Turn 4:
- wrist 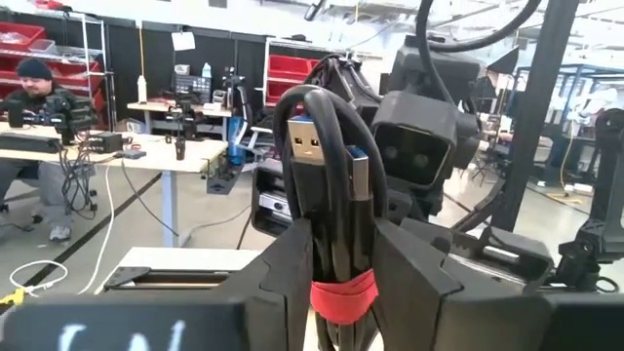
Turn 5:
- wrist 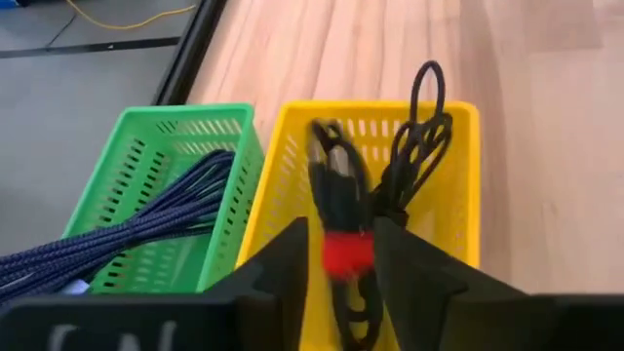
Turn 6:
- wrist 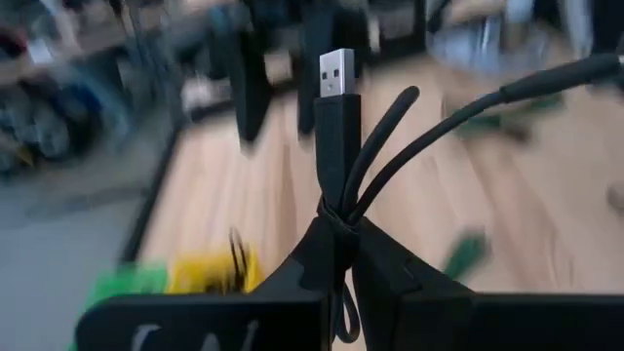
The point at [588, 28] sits 0.46 m from the camera.
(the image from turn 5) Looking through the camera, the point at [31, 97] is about 1.93 m away.
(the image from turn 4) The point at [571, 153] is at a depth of 4.23 m.
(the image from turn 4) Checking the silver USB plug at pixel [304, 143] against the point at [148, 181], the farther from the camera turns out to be the point at [148, 181].
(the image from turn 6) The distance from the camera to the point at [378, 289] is 0.07 m.
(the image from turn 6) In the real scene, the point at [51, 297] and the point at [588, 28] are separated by 2.43 m, point to point.
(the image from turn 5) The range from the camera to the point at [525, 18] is 0.25 m.
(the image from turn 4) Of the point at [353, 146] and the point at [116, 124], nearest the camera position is the point at [353, 146].
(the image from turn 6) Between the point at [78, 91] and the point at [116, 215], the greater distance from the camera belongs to the point at [78, 91].
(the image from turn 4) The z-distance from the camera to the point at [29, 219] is 2.45 m.
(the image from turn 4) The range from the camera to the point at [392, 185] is 0.20 m.
